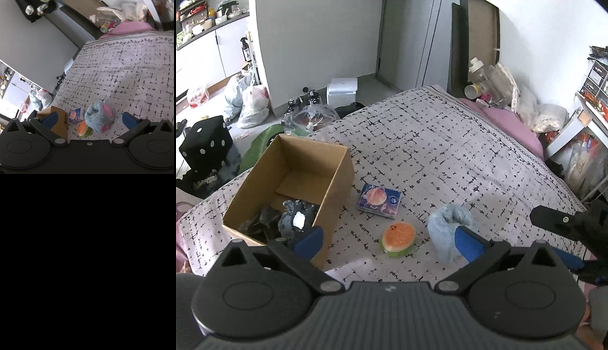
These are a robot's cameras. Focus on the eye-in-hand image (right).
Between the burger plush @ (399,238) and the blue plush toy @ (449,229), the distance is eight centimetres.
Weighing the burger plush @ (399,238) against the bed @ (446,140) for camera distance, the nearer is the burger plush.
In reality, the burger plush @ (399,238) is six centimetres wide.
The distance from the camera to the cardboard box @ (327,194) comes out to twenty-six centimetres.
